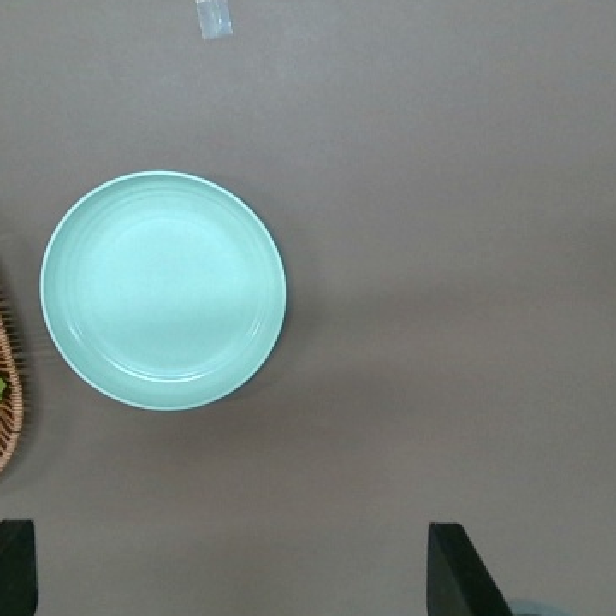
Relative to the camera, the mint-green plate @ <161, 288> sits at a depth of 556 millimetres.
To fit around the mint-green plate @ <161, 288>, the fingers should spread 196 millimetres.
